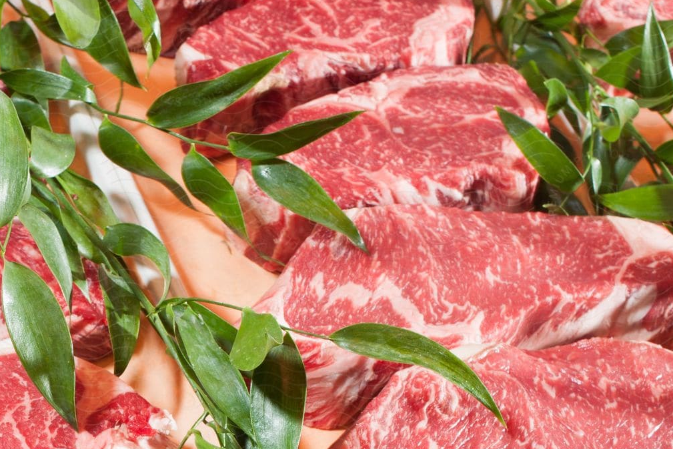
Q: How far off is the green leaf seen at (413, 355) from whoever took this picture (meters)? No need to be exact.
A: About 0.66 m.
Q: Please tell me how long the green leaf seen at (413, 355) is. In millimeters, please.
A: Roughly 70 mm at its longest.
